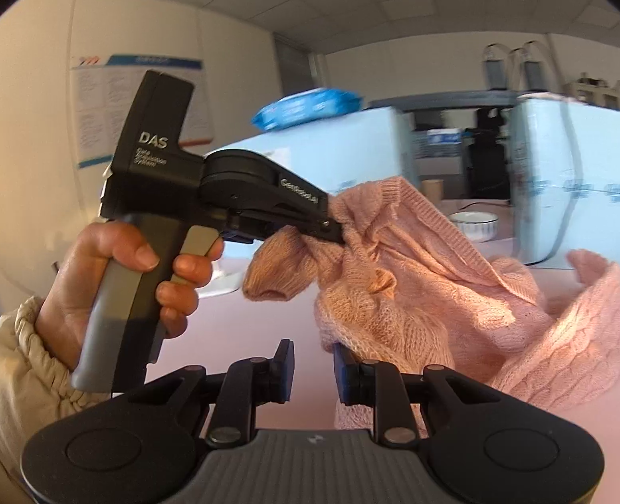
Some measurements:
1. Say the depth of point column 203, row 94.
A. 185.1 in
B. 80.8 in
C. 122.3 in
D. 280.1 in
B
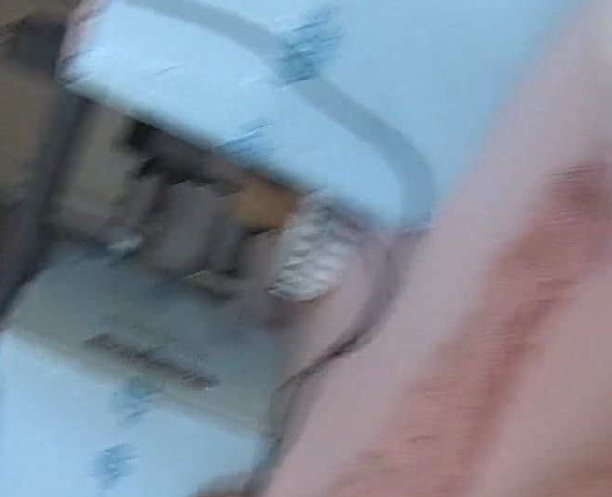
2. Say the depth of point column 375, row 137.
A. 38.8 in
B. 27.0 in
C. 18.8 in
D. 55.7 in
C
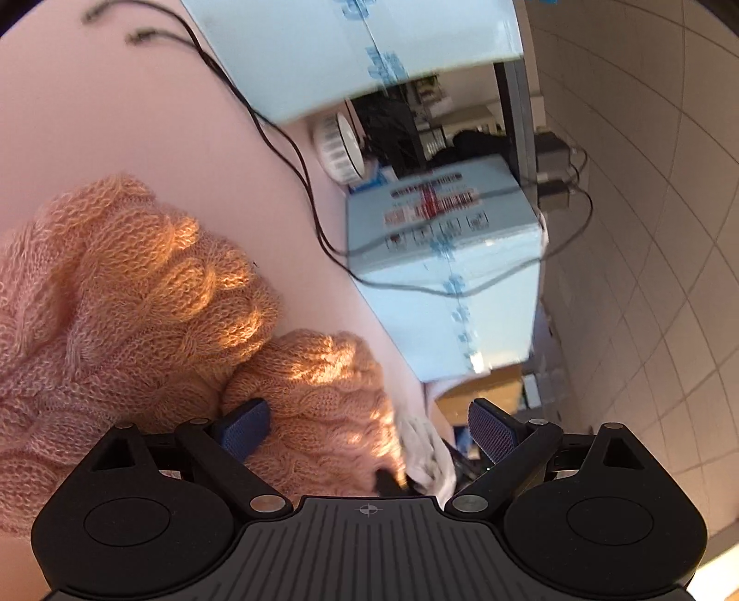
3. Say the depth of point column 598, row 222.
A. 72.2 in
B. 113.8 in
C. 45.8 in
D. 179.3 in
B
